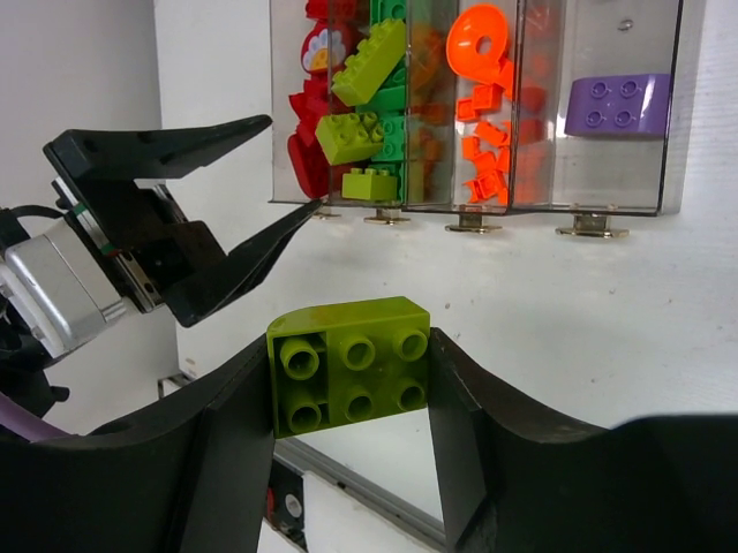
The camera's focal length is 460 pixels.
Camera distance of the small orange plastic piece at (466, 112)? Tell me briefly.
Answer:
Somewhere near 0.335 m.
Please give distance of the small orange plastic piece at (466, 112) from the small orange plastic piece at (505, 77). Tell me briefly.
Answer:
Around 0.040 m, point to point.
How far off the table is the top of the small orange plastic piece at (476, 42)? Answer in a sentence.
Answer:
It reaches 0.024 m.
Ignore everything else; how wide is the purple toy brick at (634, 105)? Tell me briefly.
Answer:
About 0.032 m.
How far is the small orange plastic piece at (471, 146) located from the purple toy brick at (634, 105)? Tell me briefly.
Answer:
Best guess: 0.113 m.
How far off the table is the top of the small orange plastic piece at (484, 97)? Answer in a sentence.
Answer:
Its top is 0.017 m up.
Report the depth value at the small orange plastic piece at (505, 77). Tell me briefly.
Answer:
0.302 m, roughly.
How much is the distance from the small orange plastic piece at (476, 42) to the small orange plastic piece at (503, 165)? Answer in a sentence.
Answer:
It's about 0.085 m.
